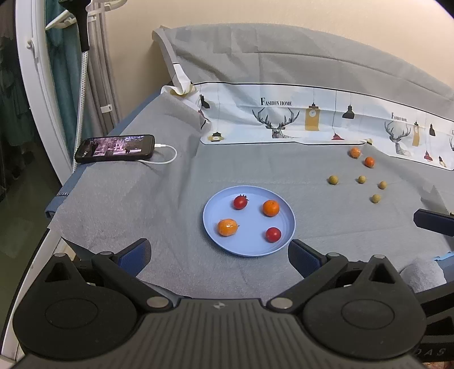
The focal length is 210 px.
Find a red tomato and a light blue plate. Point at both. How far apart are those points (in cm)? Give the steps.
Red tomato: pixel (273, 233), depth ~ 41.2 cm
Light blue plate: pixel (249, 242), depth ~ 42.0 cm
Gap across the image ~ 5.1 cm
Depth gap = 42.0 - 41.2 = 0.8 cm
Distance = sqrt(gap across the image**2 + depth gap**2) = sqrt(5.1**2 + 0.8**2) = 5.2 cm
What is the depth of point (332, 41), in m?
0.598
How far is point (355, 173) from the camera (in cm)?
60.6
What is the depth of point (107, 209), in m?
0.283
